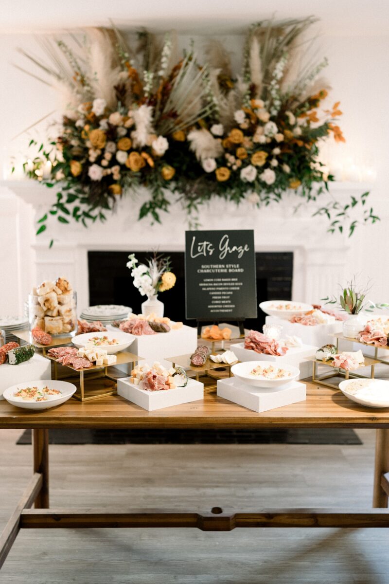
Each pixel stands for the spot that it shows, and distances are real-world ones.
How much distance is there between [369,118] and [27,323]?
10.6 feet

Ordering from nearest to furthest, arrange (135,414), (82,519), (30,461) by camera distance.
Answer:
(135,414) < (82,519) < (30,461)

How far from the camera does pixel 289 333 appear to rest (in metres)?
2.13

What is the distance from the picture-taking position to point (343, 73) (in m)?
4.16

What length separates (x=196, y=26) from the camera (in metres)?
3.90

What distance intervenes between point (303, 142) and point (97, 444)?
2457 mm

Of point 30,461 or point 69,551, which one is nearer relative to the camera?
point 69,551

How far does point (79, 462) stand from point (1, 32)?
316 cm

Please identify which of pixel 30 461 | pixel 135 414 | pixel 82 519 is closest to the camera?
pixel 135 414

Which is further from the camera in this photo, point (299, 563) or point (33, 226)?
point (33, 226)

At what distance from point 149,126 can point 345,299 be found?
2.19m

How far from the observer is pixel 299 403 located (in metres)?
1.63

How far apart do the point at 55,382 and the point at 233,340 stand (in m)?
0.83

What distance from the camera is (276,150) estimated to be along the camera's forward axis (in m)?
3.72

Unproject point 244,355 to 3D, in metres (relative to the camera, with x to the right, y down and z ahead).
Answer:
(0.17, 0.22, 1.90)

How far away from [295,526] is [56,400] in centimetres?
105

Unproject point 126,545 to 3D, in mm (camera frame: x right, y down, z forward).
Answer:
(-291, 1078, 2320)

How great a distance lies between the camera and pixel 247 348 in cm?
190

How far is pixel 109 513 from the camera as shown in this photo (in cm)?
202

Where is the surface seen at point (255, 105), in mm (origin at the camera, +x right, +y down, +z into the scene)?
(415, -1264, 3707)

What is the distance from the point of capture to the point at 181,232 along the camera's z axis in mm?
4105

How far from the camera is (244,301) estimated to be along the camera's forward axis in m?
2.11

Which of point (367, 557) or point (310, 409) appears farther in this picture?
point (367, 557)
